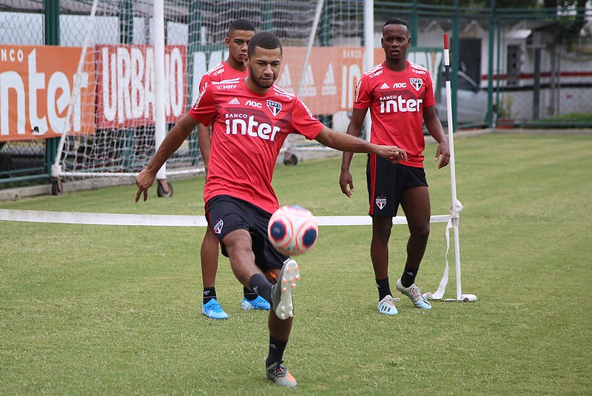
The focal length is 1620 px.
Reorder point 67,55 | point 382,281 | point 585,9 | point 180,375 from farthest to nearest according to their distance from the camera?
point 585,9 → point 67,55 → point 382,281 → point 180,375

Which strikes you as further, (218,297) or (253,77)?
(218,297)

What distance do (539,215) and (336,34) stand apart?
1899cm

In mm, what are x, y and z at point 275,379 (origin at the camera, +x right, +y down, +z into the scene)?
(-111, 992, 8875)

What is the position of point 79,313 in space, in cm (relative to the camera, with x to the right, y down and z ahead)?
(-157, 84, 1177)

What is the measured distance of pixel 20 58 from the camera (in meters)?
22.8

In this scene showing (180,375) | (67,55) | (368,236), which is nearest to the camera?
(180,375)

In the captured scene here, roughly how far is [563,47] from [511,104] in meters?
2.53

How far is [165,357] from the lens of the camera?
9.81 m

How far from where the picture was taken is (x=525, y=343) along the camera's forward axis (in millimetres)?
10555

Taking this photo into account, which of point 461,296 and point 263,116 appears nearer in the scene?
point 263,116

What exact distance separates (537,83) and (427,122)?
4025cm

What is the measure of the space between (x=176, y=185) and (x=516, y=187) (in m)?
5.57

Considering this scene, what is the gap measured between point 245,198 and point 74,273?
5147 mm

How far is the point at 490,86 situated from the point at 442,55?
6303 mm

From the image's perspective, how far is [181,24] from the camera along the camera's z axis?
29.6m

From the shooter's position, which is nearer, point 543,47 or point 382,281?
point 382,281

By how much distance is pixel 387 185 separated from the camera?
1224cm

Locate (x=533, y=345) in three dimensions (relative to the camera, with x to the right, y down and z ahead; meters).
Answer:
(1.53, 0.95, 10.48)

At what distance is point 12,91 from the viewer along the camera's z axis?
22.6m

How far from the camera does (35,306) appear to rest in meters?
12.1

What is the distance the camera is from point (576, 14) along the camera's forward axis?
5169 cm

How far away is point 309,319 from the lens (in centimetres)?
1156
